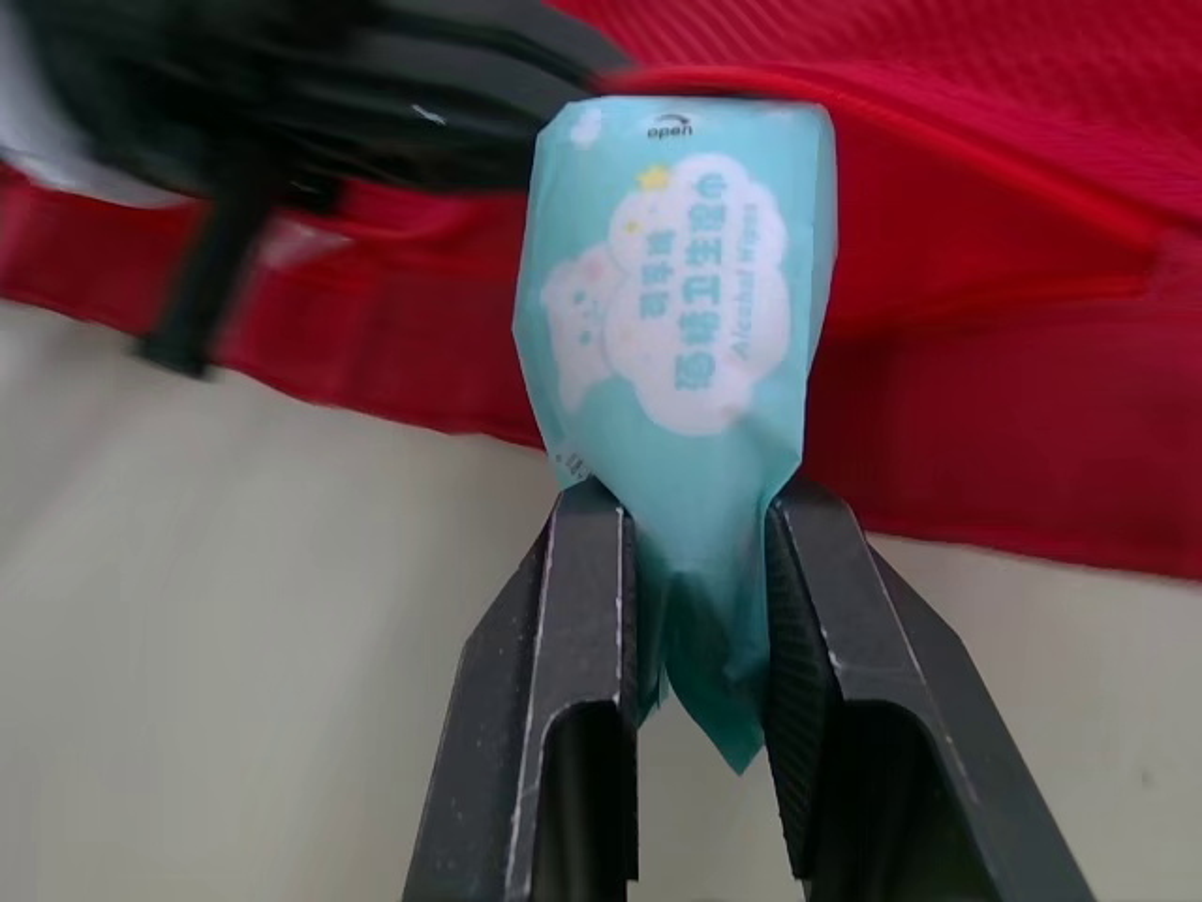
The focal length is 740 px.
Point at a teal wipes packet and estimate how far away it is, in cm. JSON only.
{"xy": [678, 254], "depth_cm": 8.6}
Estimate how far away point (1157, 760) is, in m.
0.112
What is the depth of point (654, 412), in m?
0.080
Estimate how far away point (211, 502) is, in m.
0.196
